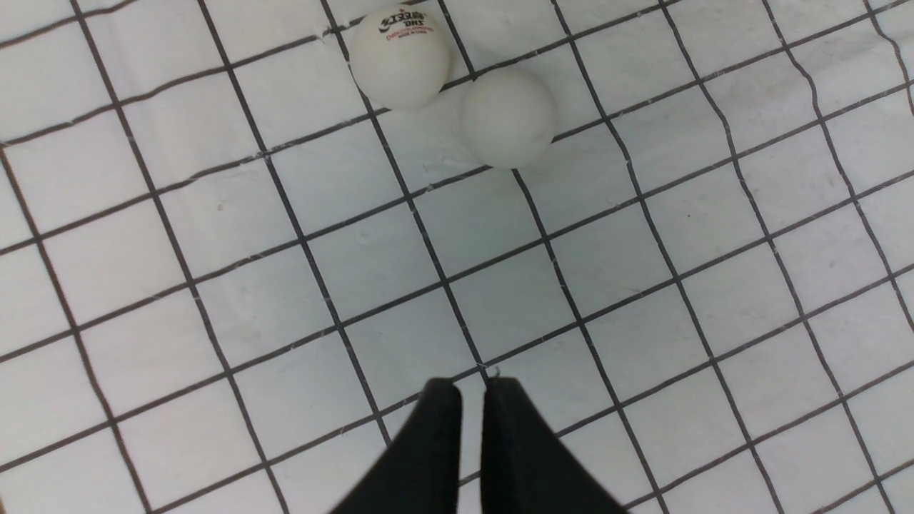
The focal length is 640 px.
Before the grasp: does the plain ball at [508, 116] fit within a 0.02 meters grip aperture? nope
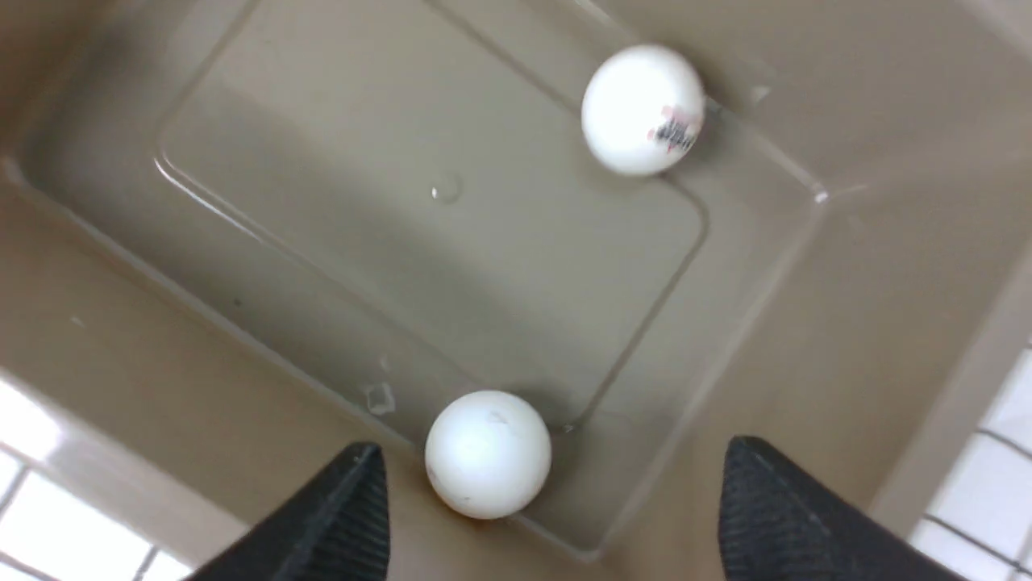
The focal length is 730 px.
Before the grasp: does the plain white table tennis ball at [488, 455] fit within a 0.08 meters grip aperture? yep
